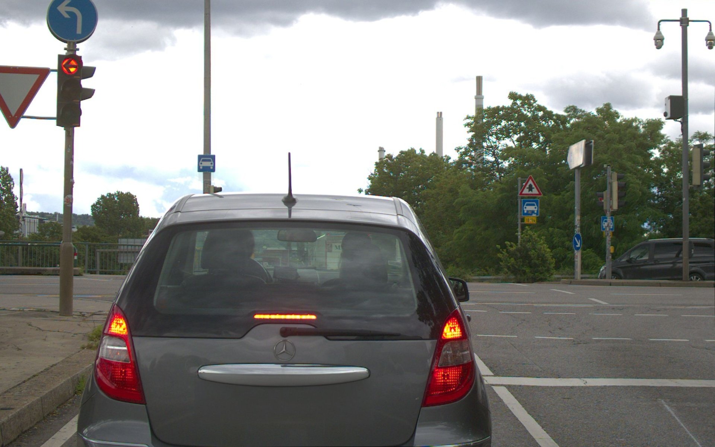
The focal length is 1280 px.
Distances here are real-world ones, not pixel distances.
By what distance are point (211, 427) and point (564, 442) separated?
389 centimetres

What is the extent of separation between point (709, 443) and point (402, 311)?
417 cm

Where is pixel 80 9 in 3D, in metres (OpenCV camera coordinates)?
(-3.29, -2.49, 15.28)

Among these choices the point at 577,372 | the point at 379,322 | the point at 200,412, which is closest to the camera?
the point at 200,412

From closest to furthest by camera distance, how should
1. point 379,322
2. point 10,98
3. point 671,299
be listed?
point 379,322 < point 10,98 < point 671,299

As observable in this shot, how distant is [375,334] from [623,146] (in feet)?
165

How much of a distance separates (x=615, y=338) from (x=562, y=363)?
309cm

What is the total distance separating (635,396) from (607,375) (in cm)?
138

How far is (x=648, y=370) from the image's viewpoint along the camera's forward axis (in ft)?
40.9

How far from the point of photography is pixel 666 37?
2935cm

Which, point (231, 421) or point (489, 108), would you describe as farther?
point (489, 108)

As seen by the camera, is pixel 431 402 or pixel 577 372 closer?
pixel 431 402

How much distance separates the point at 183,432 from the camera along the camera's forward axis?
507 centimetres

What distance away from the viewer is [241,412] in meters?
5.05

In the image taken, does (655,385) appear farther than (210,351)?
Yes

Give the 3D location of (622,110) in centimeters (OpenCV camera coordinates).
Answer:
(1282, -515, 6124)

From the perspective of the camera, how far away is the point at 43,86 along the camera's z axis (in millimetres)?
15137

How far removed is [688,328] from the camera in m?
17.7

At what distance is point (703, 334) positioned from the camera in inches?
670

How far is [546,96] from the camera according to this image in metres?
75.5

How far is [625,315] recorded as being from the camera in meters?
19.8

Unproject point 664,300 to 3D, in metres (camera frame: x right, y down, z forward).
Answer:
(5.65, 1.48, 23.32)

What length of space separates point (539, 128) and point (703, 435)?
209 ft
